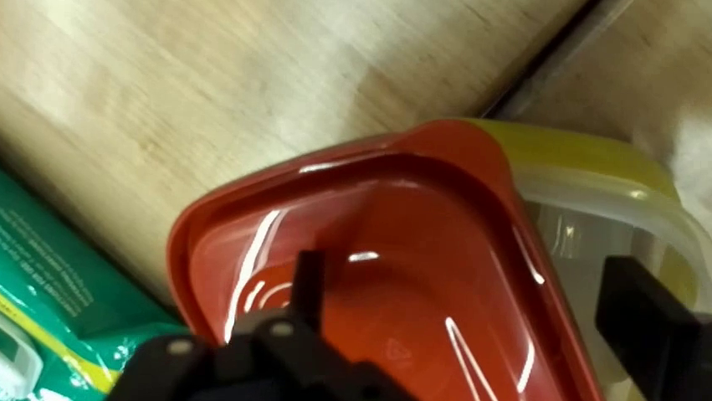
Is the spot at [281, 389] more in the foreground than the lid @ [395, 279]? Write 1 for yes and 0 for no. 1
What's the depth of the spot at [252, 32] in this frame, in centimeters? 23.5cm.
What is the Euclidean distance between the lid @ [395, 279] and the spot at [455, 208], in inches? 1.0in.
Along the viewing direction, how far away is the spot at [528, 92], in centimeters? 20.9cm.
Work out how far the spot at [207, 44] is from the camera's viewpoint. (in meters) 0.244m.
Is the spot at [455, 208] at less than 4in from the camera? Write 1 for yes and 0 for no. 0
